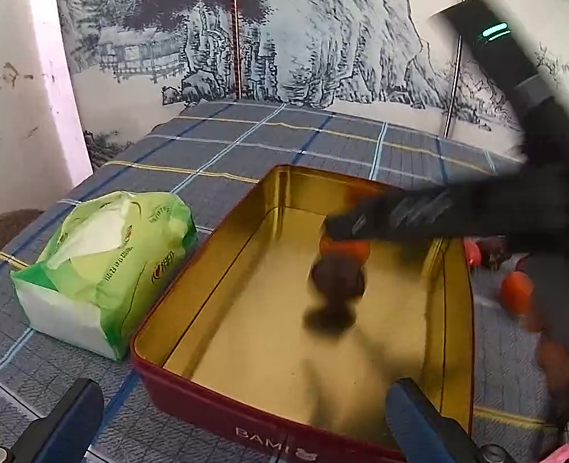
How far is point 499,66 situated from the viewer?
9.9 cm

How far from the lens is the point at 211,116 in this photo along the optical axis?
2.067 feet

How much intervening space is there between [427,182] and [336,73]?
40.3 centimetres

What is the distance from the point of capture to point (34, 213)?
821mm

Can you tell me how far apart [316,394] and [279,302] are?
0.08 metres

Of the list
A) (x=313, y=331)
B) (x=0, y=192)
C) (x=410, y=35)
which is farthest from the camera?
(x=0, y=192)

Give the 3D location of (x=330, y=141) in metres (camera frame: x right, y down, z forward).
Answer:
(0.073, -0.140, 0.530)

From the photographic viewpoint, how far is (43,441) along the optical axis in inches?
2.23

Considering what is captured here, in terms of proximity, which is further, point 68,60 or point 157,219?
point 68,60

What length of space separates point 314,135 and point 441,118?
382mm

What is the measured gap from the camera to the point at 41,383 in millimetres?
174

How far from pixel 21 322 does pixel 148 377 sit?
156 mm

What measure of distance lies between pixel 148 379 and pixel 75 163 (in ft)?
3.41

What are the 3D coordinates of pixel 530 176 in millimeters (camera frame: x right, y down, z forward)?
(77, -20, 89)

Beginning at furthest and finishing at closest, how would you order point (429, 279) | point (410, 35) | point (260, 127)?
point (410, 35) → point (260, 127) → point (429, 279)

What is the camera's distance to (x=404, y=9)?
1.982 feet

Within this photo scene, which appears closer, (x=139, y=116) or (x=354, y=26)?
(x=354, y=26)

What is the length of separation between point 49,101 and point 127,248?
0.93m

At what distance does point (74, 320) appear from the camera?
0.18 metres

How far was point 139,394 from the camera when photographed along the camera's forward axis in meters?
0.18

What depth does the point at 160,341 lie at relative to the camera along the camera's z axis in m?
0.19

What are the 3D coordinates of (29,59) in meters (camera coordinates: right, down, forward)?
(-0.673, -0.517, 0.693)
